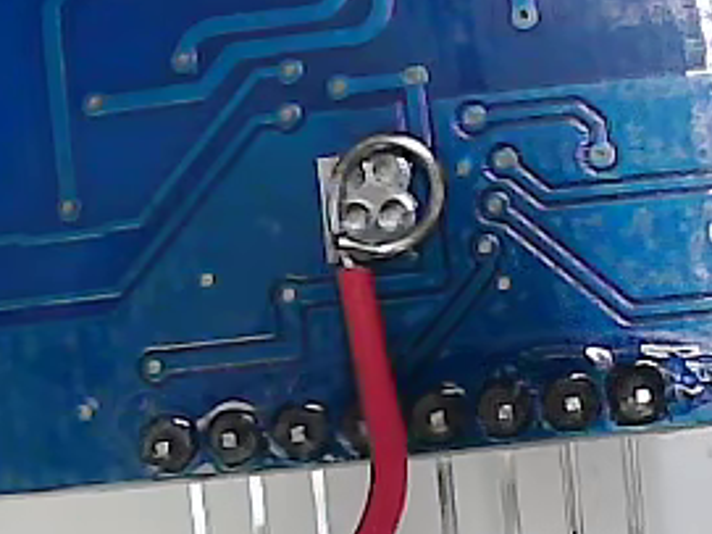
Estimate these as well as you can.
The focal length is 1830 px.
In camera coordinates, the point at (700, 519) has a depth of 22 centimeters.
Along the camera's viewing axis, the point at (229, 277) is 14 centimeters out.
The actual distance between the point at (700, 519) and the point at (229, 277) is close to 10 centimeters.
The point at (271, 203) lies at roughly 14 centimeters from the camera.
